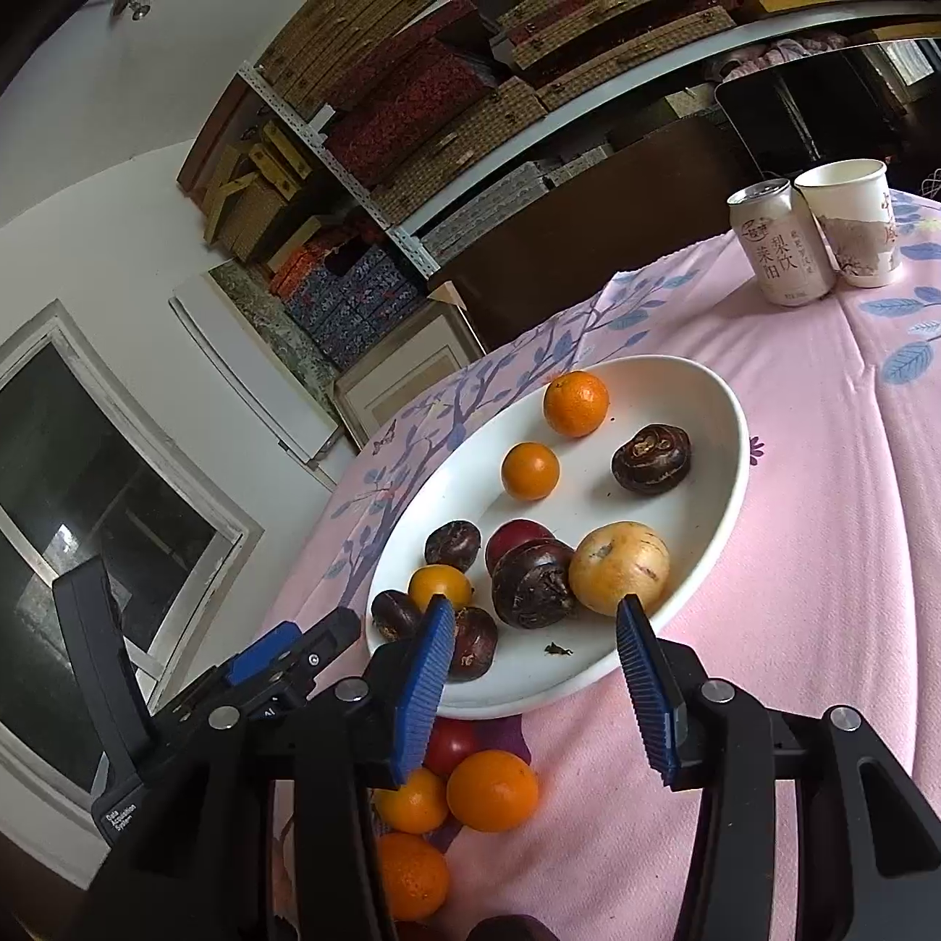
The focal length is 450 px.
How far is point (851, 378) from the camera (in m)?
0.20
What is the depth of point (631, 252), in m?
0.96
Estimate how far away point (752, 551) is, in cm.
17.8
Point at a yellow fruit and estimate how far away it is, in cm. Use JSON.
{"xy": [619, 565], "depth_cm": 16.7}
